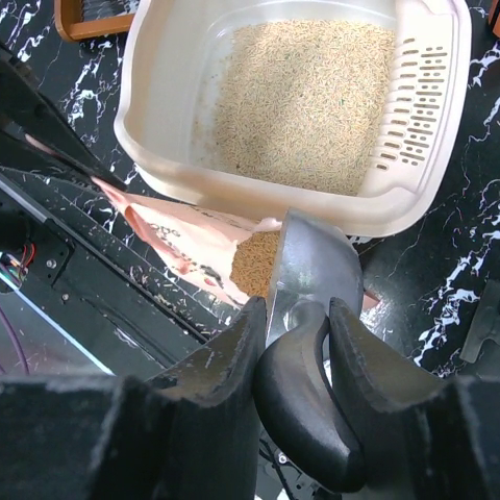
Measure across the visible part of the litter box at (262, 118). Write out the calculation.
Physical size ≈ 34.5 cm
Edges: (117, 118), (459, 118)
Apparent size = 459 - 117 = 342 px
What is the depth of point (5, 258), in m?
0.642
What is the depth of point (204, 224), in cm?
27.7
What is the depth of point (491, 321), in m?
0.467
